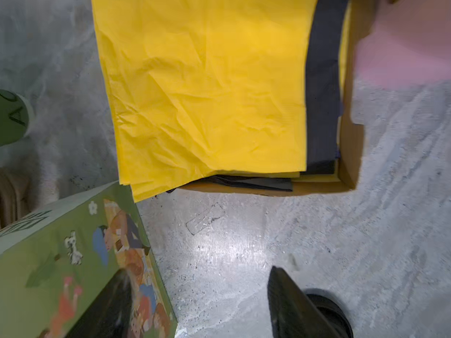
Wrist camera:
TCP lateral offset to the yellow paper sheet at column 202, row 28: 6 mm right
the yellow paper sheet at column 202, row 28 distance from viewpoint: 237 mm
the yellow paper sheet at column 202, row 28 up/down from approach axis (gripper frame): 73 mm up
